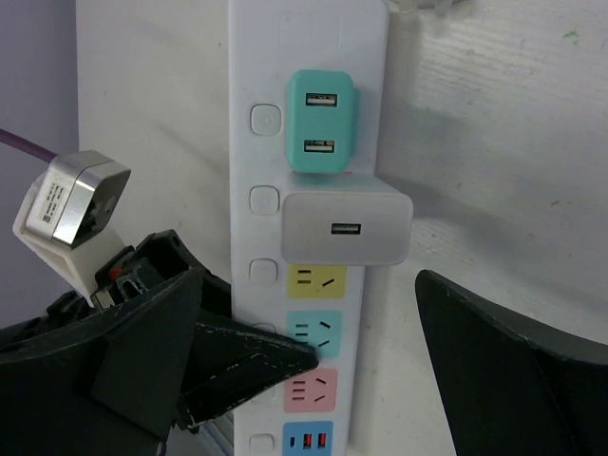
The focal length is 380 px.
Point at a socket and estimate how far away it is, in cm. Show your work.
Position in the image: (311, 280)
Edge pixels: (288, 281), (346, 281)
Span in the image = 346 - 288 = 58 px
True span: about 3.3 cm
Depth = focal length * true span / span in the image = 380 * 3.3 / 58 = 21.6 cm
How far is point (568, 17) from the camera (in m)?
0.151
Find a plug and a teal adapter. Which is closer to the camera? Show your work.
Plug: pixel (77, 199), depth: about 17.6 cm
Teal adapter: pixel (321, 99), depth: about 14.5 cm
Compare the depths: 14.5 < 17.6
Closer: teal adapter
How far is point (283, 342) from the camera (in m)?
0.212
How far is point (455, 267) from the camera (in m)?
0.203
